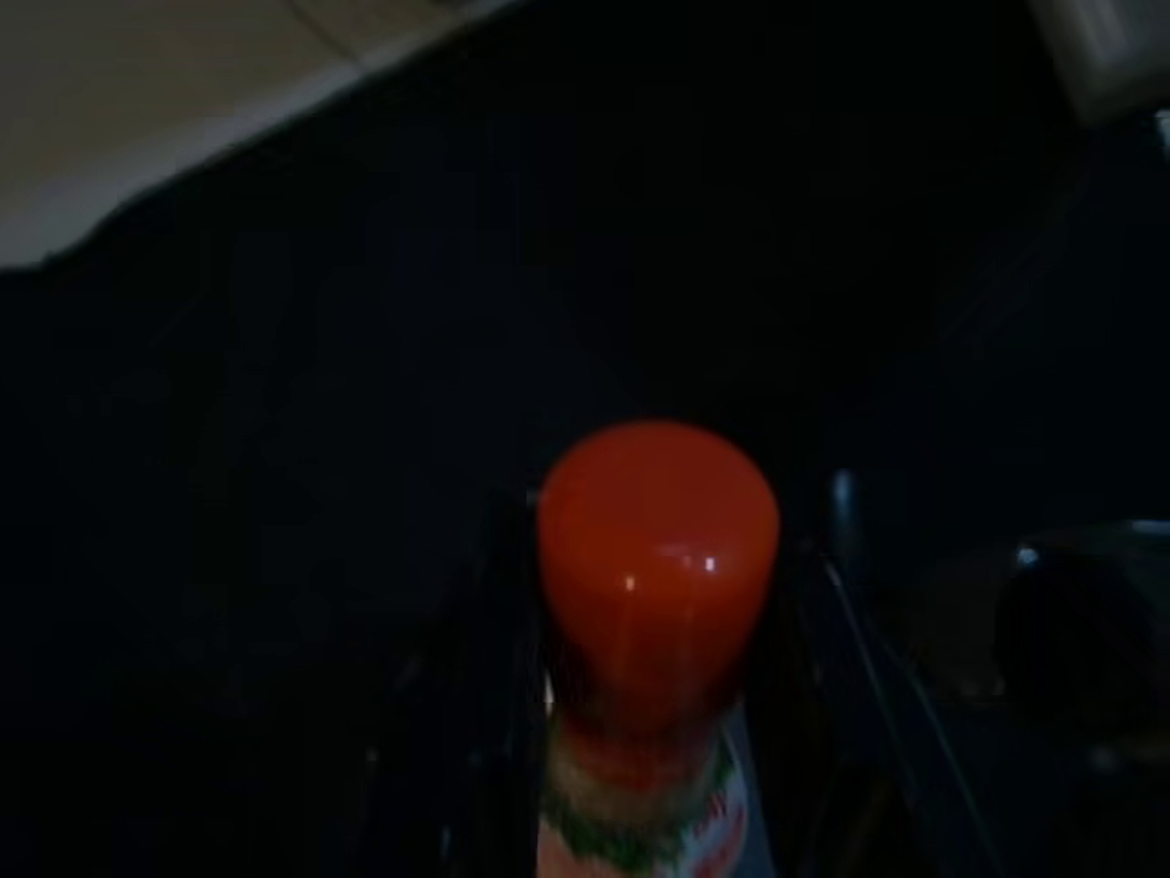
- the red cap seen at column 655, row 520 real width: 1.0 inches
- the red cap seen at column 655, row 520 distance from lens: 2.9 inches
